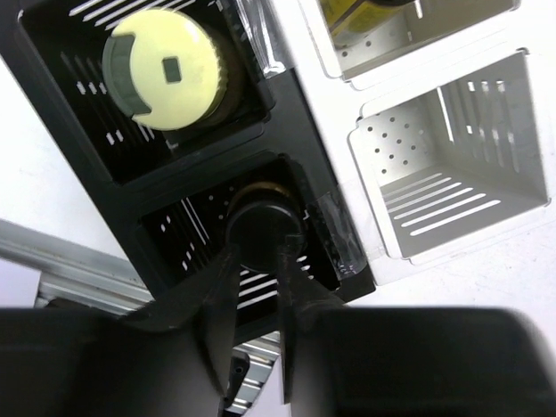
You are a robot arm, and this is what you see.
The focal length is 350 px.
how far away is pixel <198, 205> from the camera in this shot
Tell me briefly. The camera is separated from pixel <198, 205> by 26 centimeters.
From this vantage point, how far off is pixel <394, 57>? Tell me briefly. The estimated depth of pixel <394, 57> from the camera is 15 centimeters.
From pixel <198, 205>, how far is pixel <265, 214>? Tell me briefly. Between pixel <198, 205> and pixel <265, 214>, the distance is 11 centimeters.
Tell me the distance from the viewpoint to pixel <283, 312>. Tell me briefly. The distance from the camera to pixel <283, 312> is 8 centimeters.
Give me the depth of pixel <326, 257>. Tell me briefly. From where the picture was taken, pixel <326, 257> is about 18 centimeters away.
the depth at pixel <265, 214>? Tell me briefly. The depth of pixel <265, 214> is 16 centimeters.
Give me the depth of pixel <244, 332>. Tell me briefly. From the lens, pixel <244, 332> is about 19 centimeters away.
